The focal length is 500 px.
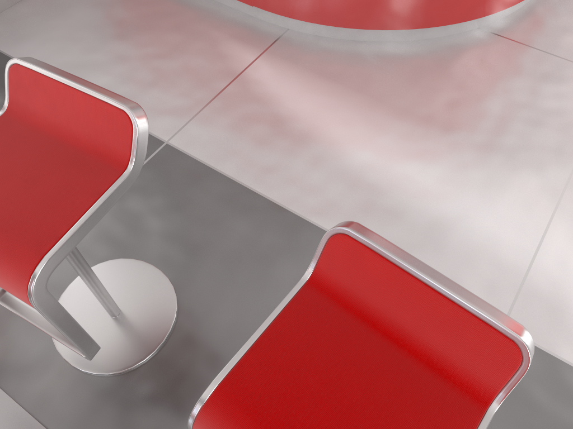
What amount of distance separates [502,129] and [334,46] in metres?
0.91

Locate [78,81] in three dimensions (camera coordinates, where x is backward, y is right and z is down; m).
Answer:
(-1.11, -0.46, -0.30)

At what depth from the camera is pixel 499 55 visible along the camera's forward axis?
245 cm

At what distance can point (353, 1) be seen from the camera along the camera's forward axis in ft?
7.57

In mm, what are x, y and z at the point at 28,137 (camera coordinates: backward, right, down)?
(-1159, -603, -181)

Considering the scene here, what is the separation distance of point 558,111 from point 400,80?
716mm

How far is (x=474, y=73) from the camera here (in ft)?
7.81

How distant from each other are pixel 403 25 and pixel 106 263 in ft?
5.72

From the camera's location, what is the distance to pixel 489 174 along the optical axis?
80.1 inches

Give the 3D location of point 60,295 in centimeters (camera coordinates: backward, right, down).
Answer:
(-174, -79, 29)

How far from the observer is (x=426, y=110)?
88.3 inches

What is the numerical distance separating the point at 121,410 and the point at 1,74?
69.7 inches

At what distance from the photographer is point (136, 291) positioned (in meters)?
1.73

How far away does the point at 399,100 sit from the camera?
2.28 meters

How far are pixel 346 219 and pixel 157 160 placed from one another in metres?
0.83

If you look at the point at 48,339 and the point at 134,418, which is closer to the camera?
the point at 134,418

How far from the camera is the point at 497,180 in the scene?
2018 millimetres

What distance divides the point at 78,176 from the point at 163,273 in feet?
2.43

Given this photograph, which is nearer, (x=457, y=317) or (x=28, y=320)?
(x=457, y=317)

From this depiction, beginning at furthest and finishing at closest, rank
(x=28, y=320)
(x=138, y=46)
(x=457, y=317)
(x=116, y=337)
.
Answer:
(x=138, y=46)
(x=116, y=337)
(x=28, y=320)
(x=457, y=317)

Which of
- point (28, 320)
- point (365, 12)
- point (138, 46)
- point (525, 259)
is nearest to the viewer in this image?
point (28, 320)

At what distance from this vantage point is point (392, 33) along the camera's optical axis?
2.48 meters

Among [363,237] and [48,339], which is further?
[48,339]
